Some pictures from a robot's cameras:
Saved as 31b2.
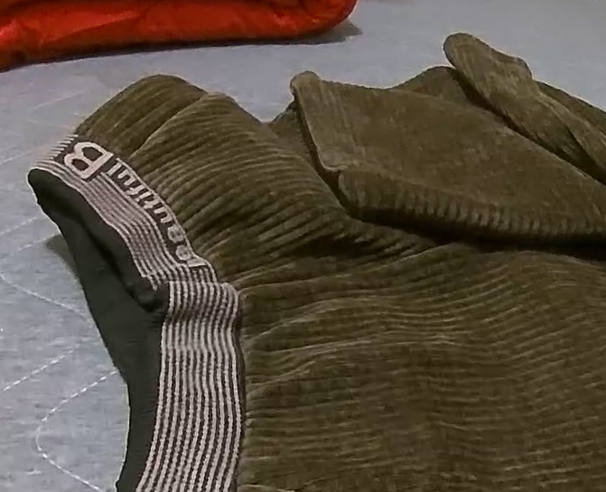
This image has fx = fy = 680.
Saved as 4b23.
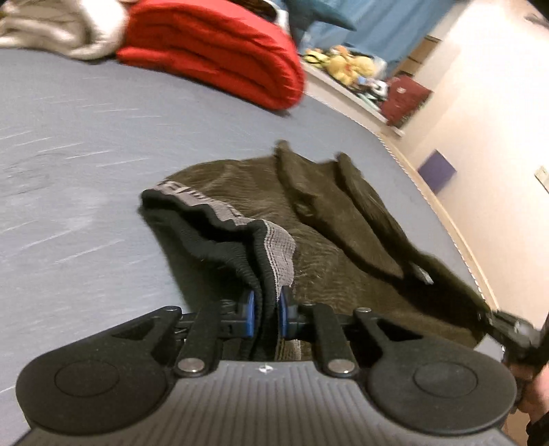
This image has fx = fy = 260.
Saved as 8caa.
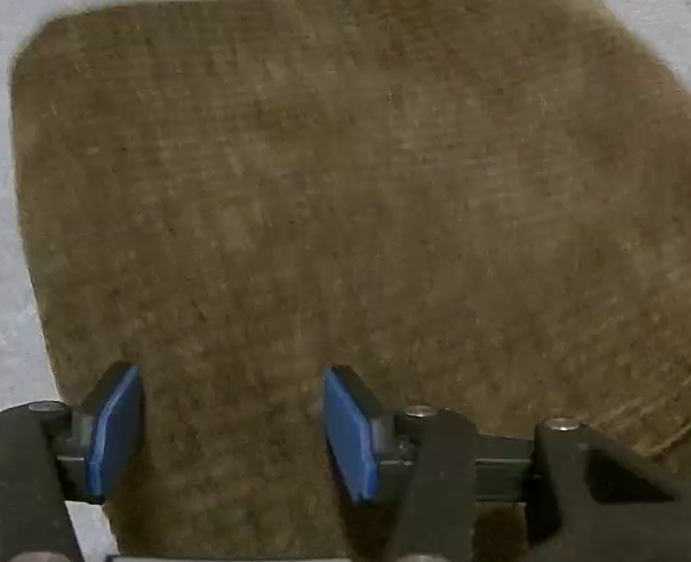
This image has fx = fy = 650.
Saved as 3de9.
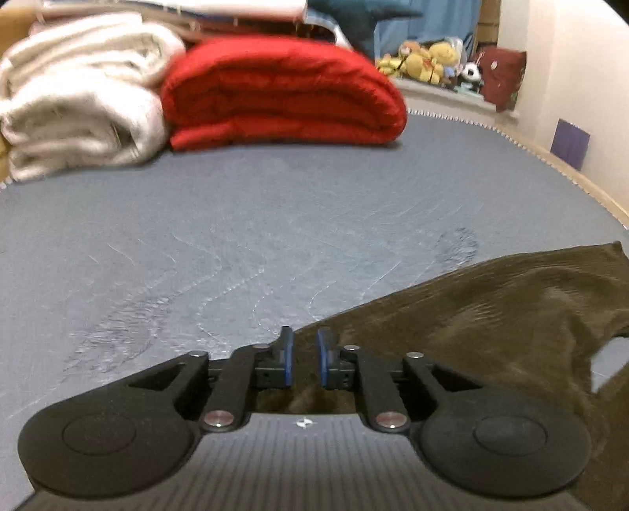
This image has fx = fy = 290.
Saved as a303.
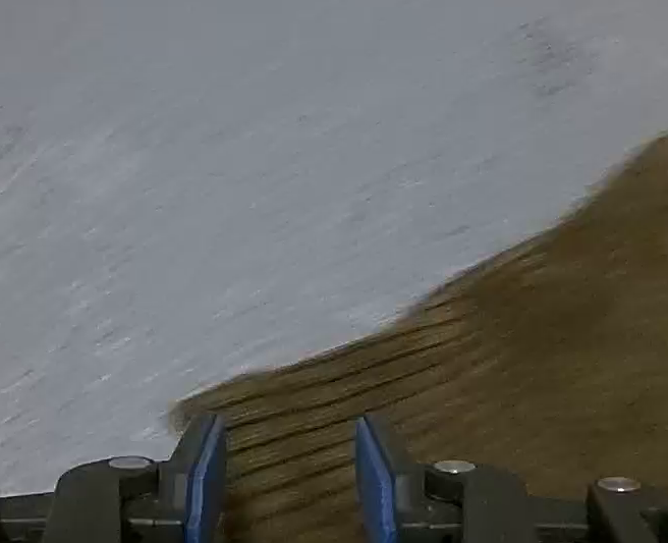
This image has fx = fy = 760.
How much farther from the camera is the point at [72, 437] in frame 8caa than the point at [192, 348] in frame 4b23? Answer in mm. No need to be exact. 27
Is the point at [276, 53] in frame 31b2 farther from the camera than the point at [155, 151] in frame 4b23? yes
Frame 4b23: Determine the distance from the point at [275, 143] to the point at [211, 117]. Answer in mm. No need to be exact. 179
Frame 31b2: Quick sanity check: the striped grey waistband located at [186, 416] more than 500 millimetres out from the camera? no
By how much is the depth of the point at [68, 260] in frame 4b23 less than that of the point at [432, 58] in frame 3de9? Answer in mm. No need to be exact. 911
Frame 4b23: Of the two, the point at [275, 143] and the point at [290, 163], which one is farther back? point at [275, 143]
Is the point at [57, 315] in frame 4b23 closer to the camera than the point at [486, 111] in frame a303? yes
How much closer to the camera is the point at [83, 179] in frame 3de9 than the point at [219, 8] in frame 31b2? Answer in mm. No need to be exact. 294
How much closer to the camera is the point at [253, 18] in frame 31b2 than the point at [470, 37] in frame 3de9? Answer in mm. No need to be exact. 464
